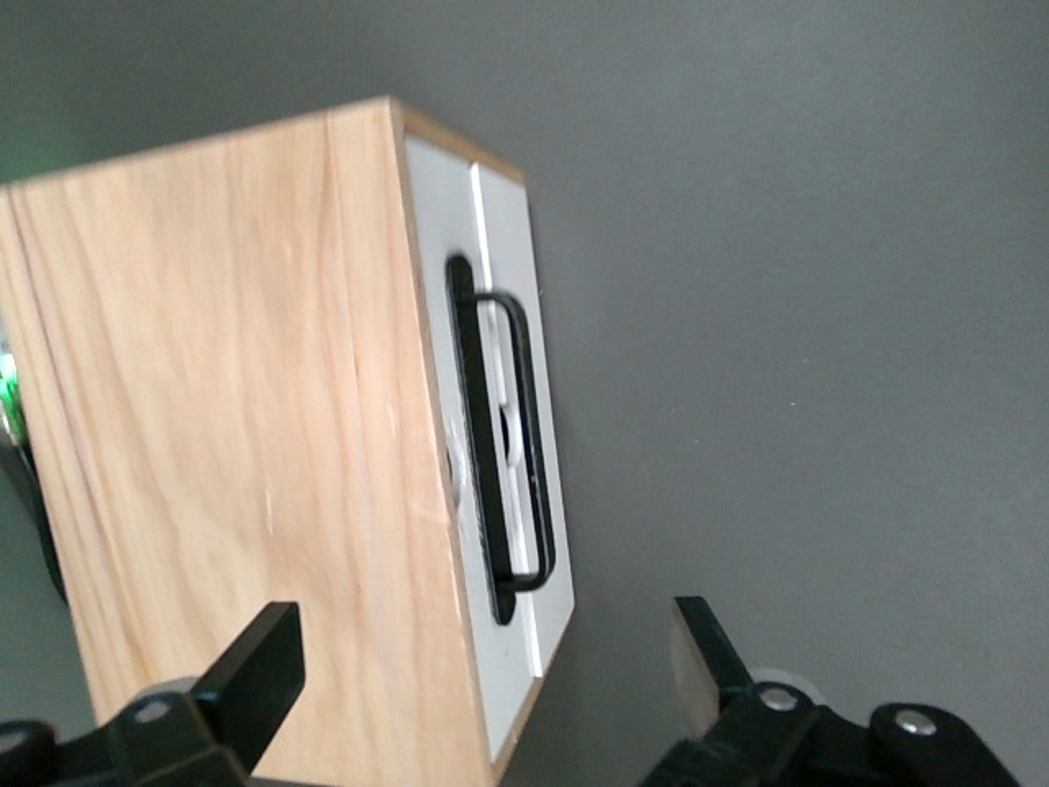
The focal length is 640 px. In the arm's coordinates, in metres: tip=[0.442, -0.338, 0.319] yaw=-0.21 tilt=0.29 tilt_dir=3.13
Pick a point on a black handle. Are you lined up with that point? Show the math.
Black handle: pixel (504, 582)
Where the gripper would land: (640, 419)
Offset right in the picture: about -0.055 m
Offset up in the picture: about -0.064 m
Picture right, in the arm's axes = (cos(yaw), sin(yaw)) = (cos(-0.21), sin(-0.21)) = (0.978, -0.208)
Picture up, in the arm's axes = (-sin(yaw), cos(yaw)) = (0.208, 0.978)
Move = offset right * picture right + offset up * picture up = -0.055 * (0.978, -0.208) + (-0.064) * (0.208, 0.978) = (-0.067, -0.051) m
New position = tip + move = (0.442, -0.338) + (-0.067, -0.051) = (0.375, -0.389) m
Length of the move = sqrt((-0.067)^2 + (-0.051)^2) = 0.084 m
Lined up (within 0.02 m)? 0.084 >= 0.02, so no
